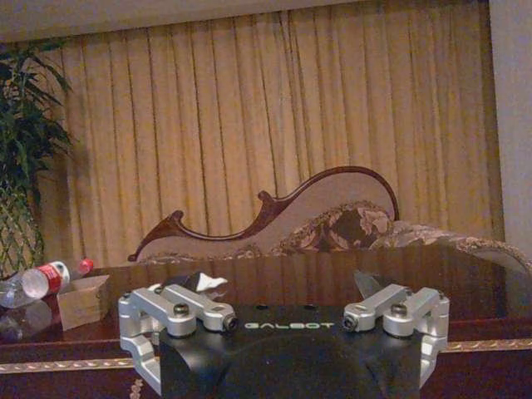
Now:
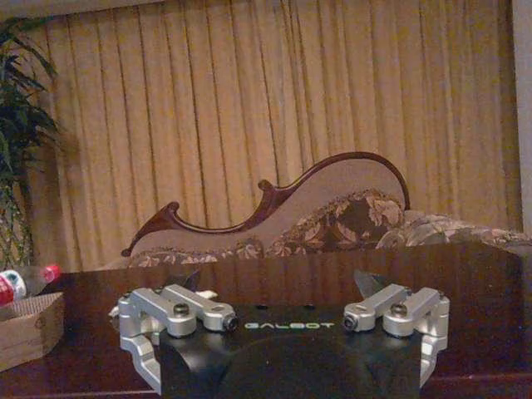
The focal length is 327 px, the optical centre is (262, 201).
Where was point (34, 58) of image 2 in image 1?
[51, 75]
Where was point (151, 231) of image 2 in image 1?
[157, 237]
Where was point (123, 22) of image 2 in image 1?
[133, 42]
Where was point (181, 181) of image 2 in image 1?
[185, 191]
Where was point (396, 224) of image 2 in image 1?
[384, 233]
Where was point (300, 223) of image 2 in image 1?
[296, 231]
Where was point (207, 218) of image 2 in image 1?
[208, 226]
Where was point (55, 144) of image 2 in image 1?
[67, 155]
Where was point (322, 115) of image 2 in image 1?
[319, 131]
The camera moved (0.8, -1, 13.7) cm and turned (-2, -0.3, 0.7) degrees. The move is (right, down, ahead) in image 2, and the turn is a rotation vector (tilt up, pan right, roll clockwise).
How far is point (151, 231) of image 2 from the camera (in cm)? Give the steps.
Same point in image 1: (157, 237)
Lens distortion: small
With the camera's turn undone = (157, 237) rotated by (2, 0.3, -0.7) degrees = (160, 227)
Parallax in x = 160 - 151 = 9 px, too small to triangulate
Depth ≈ 194.8 cm
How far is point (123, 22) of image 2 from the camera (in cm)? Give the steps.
Same point in image 1: (133, 42)
Lens distortion: small
With the camera's turn undone = (133, 42) rotated by (2, 0.3, -0.7) degrees = (131, 30)
Parallax in x = 131 - 123 = 8 px, too small to triangulate
Depth ≈ 239.4 cm
